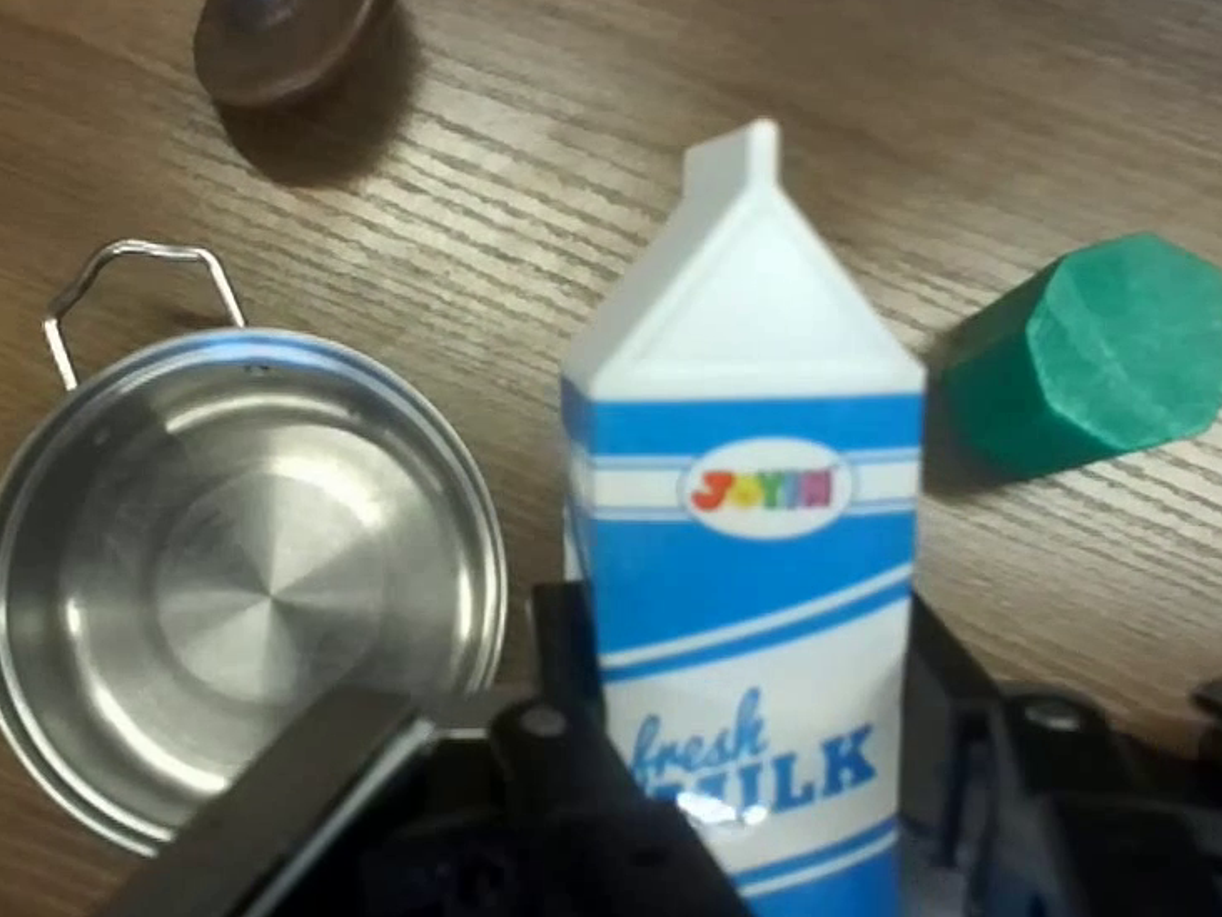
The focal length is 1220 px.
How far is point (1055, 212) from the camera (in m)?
0.264
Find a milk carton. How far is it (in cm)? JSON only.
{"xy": [743, 385], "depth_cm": 14.7}
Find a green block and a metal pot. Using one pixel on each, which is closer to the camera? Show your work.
Green block: pixel (1107, 351), depth ≈ 22.0 cm
Metal pot: pixel (239, 543), depth ≈ 25.6 cm
Depths: 22.0 < 25.6
Closer to the camera: green block
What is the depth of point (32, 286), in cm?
26.7
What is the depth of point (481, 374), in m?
0.264
